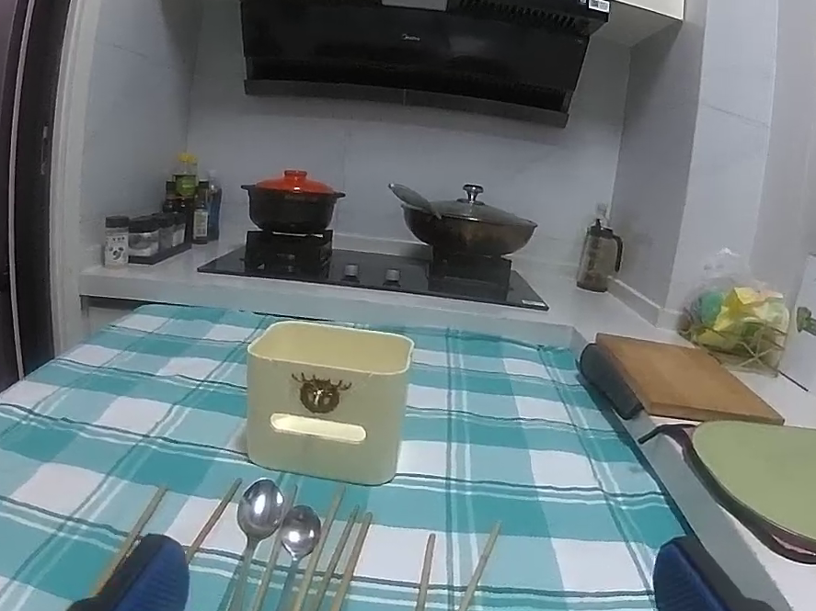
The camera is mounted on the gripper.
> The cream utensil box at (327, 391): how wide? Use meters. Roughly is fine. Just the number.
0.16
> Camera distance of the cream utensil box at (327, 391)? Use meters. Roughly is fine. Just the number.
0.53
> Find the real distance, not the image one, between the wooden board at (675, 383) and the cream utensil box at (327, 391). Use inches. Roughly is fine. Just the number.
19
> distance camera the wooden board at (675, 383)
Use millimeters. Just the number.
737
